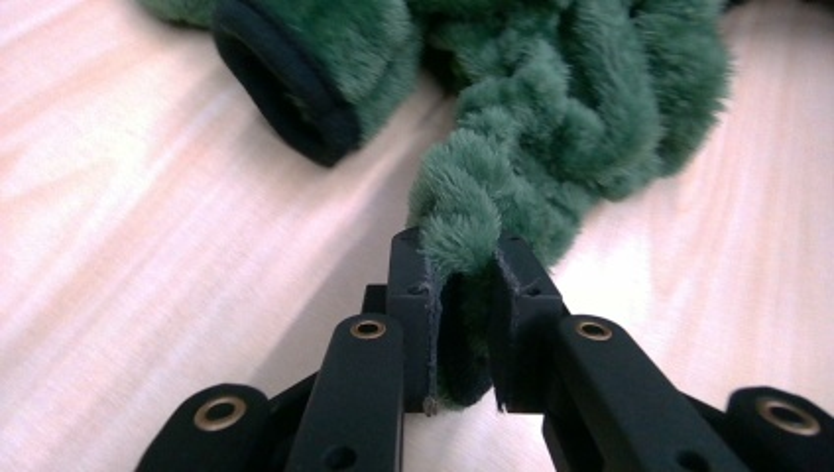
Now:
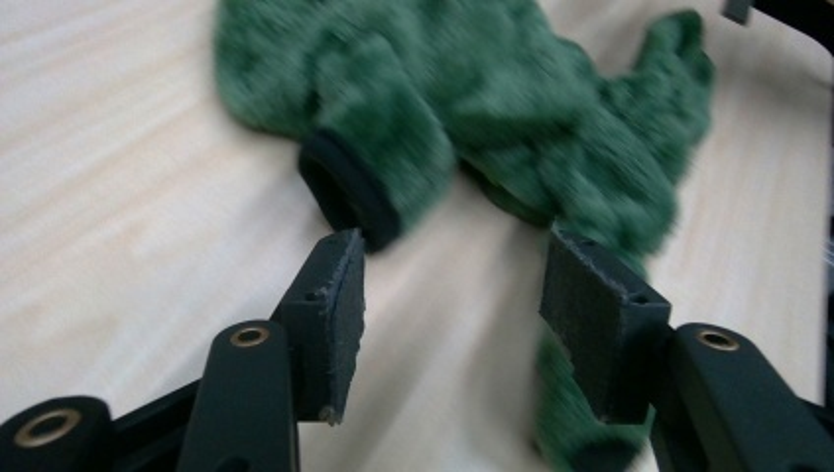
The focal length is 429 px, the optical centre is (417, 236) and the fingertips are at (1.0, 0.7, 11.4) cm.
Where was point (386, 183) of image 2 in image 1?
[329, 62]
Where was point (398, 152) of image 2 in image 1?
[339, 18]
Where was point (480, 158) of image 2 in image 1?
[442, 35]
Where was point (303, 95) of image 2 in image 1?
out of view
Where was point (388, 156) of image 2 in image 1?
[327, 24]
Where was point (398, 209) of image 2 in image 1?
[350, 98]
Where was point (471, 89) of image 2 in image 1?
out of view
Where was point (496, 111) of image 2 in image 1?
out of view
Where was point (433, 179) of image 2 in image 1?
[390, 58]
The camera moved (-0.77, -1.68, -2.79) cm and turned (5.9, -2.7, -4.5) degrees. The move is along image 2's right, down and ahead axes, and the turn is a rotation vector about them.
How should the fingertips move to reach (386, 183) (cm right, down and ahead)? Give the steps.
Same point in image 1: (329, 62)
Lens distortion: small
With the camera's turn undone = (329, 62) rotated by (-5.9, 2.7, 4.5) degrees = (364, 107)
Parallax in y = 107 - 183 = -76 px
Pixels from centre = 107 - 236 = -129 px
Depth = (focal length · move down - pixels from centre · move ahead) / parallax = (429 · (-1.68) - (-129) · (-2.79)) / (-76) = (-720.72 - 359.91) / (-76) = -1080.63 / (-76) = 14.2 cm
Right of the camera = (x - centre x) · depth / focal length = (386 - 417) · 14.2 / 429 = -1.0 cm
Down from the camera = (y - centre y) · depth / focal length = (183 - 236) · 14.2 / 429 = -1.8 cm
Offset = (right, down, depth) - fingertips = (-1.0, -1.8, 14.2) - (1.0, 0.7, 11.4) = (-2.0, -2.5, 2.8) cm
Between the fingers? no
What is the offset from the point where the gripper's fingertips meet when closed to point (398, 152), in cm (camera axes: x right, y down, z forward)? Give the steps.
Same point in image 1: (339, 18)
Lens distortion: small
With the camera's turn undone = (339, 18) rotated by (-5.9, 2.7, 4.5) degrees = (377, 68)
Parallax in y = 68 - 152 = -84 px
Pixels from centre = 68 - 236 = -168 px
Depth = (focal length · move down - pixels from centre · move ahead) / parallax = (429 · (-1.68) - (-168) · (-2.79)) / (-84) = (-720.72 - 468.72) / (-84) = -1189.44 / (-84) = 14.2 cm
Right of the camera = (x - centre x) · depth / focal length = (398 - 417) · 14.2 / 429 = -0.6 cm
Down from the camera = (y - centre y) · depth / focal length = (152 - 236) · 14.2 / 429 = -2.8 cm
Offset = (right, down, depth) - fingertips = (-0.6, -2.8, 14.2) - (1.0, 0.7, 11.4) = (-1.6, -3.5, 2.8) cm
Between the fingers? no
